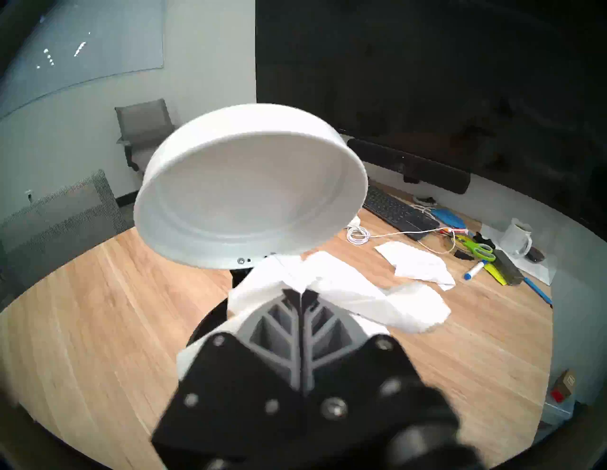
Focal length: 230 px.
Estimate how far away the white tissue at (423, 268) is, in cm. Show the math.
Actual size ≈ 21.1 cm
Endpoints: (377, 251), (454, 280)
Size in the image = √((454 − 377)² + (280 − 251)²) = 82 px
Depth = focal length × actual size ÷ size in the image = 230 × 21.1 ÷ 82 = 59.2 cm
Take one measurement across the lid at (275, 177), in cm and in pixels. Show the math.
Actual size ≈ 14.3 cm
Endpoints: (133, 214), (356, 156)
Size in the image = √((356 − 133)² + (214 − 156)²) = 230 px
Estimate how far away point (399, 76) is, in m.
0.68
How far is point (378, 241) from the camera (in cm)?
69.1
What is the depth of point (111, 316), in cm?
43.2
